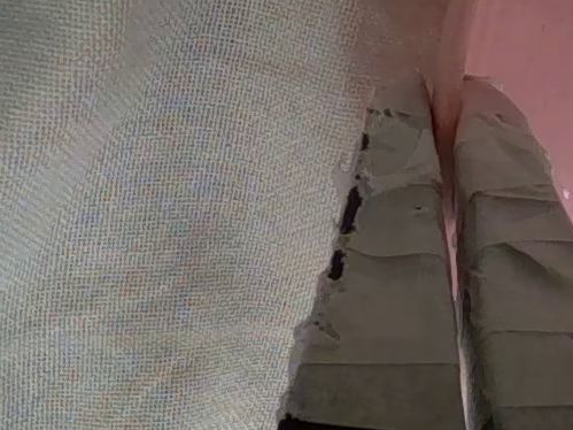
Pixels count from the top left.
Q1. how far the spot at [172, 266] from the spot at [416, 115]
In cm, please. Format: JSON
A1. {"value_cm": 4.8}

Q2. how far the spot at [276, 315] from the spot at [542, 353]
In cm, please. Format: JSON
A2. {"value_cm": 6.3}

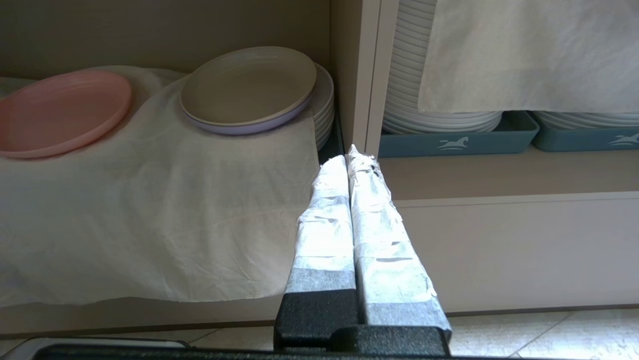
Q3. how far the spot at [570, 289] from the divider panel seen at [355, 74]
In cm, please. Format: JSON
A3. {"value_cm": 63.3}

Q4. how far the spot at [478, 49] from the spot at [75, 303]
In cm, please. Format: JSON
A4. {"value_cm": 70.1}

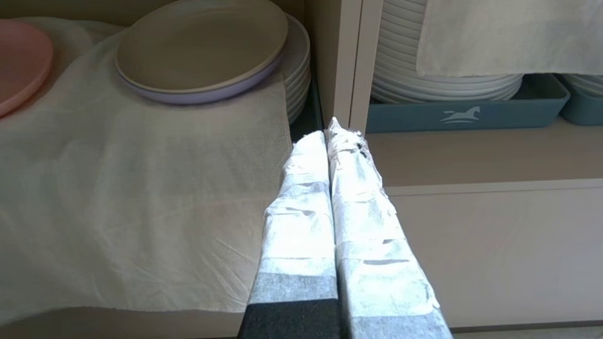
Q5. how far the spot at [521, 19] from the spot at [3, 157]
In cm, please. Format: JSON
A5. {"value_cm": 52.3}

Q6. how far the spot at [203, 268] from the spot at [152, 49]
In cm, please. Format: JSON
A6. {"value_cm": 25.6}

